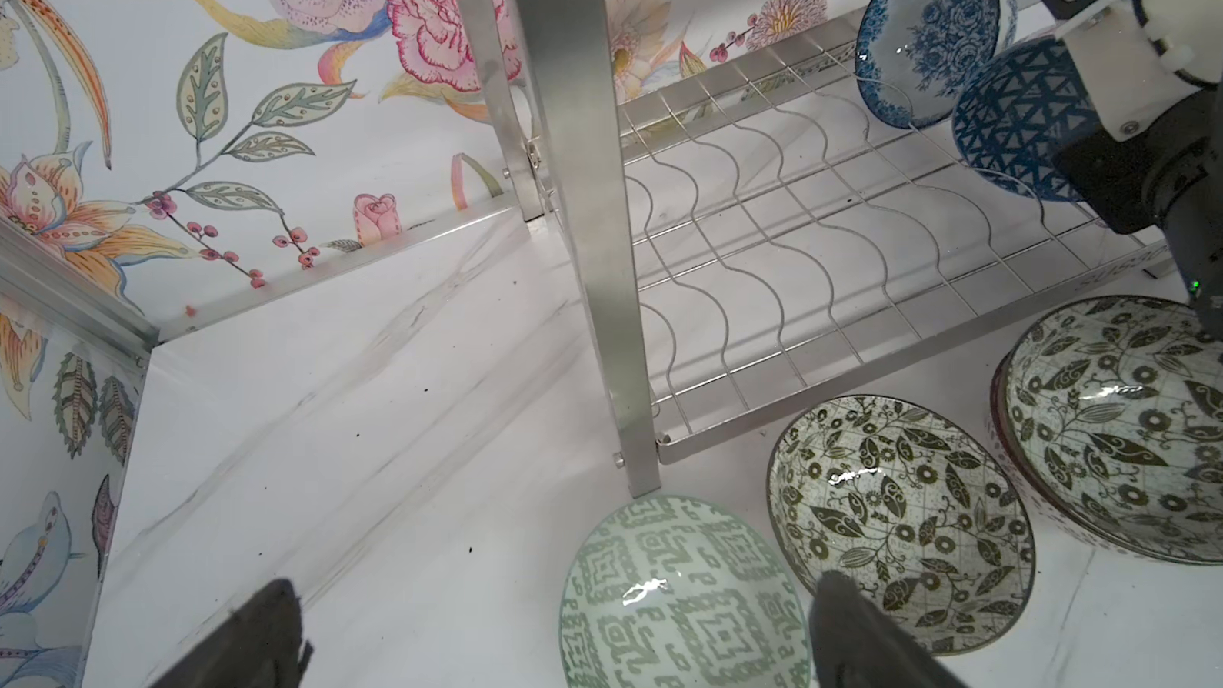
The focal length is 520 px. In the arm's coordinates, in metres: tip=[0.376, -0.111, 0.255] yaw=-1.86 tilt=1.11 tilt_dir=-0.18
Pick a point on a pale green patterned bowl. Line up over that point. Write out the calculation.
Pale green patterned bowl: at (684, 649)
Spot straight below the gripper: (639, 682)
Error right in the image ≈ 0.026 m
Error up in the image ≈ 0.014 m
Image right, in the arm's axes = (cos(yaw), sin(yaw)) = (cos(-1.86), sin(-1.86)) = (-0.285, -0.958)
Image up, in the arm's axes = (-sin(yaw), cos(yaw)) = (0.958, -0.285)
Move = error right · image right + error up · image up = 0.026 · (-0.285, -0.958) + 0.014 · (0.958, -0.285) = (0.006, -0.029) m
Target = tip + move = (0.376, -0.111) + (0.006, -0.029) = (0.382, -0.140) m
Length of the move = √(0.006² + (-0.029)²) = 0.030 m
Lined up to begin with (within 0.02 m)? 0.030 ≥ 0.02, so no
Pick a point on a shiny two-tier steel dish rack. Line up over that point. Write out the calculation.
Shiny two-tier steel dish rack: at (783, 240)
Spot straight below the gripper: (639, 682)
Error right in the image ≈ 0.134 m
Error up in the image ≈ 0.253 m
Image right, in the arm's axes = (cos(yaw), sin(yaw)) = (cos(-1.86), sin(-1.86)) = (-0.285, -0.958)
Image up, in the arm's axes = (-sin(yaw), cos(yaw)) = (0.958, -0.285)
Move = error right · image right + error up · image up = 0.134 · (-0.285, -0.958) + 0.253 · (0.958, -0.285) = (0.204, -0.200) m
Target = tip + move = (0.376, -0.111) + (0.204, -0.200) = (0.580, -0.311) m
Length of the move = √(0.204² + (-0.200)²) = 0.286 m
Lined up to begin with (within 0.02 m)? 0.286 ≥ 0.02, so no
